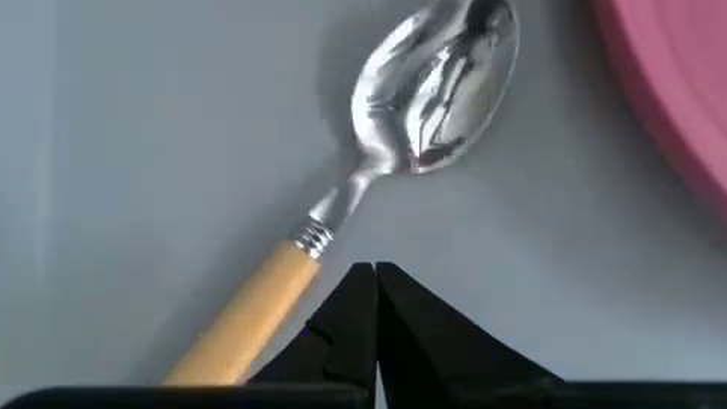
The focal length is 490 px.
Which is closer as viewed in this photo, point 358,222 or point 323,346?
point 323,346

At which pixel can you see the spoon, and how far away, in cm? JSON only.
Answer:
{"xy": [421, 77], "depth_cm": 16.2}

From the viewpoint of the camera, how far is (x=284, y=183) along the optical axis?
15.2 cm

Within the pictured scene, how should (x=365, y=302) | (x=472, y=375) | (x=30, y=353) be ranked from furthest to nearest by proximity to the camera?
(x=30, y=353)
(x=365, y=302)
(x=472, y=375)

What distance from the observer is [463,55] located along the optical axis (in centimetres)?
16.4

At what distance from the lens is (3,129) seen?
0.14m

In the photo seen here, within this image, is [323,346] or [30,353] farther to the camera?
[30,353]

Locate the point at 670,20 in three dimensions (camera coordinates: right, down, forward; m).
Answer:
(0.098, -0.059, 0.163)

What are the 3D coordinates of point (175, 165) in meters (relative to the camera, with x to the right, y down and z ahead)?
(-0.058, -0.012, 0.149)

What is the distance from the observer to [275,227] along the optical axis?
5.89 inches

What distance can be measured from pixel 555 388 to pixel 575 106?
0.488ft

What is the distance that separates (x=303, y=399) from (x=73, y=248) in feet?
0.44

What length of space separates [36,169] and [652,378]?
0.20 meters

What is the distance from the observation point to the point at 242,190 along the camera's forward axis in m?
0.15

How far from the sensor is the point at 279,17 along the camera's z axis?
161 mm

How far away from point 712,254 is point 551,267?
55 mm

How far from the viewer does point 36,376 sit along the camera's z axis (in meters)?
0.13

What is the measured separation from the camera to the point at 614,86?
0.565 ft
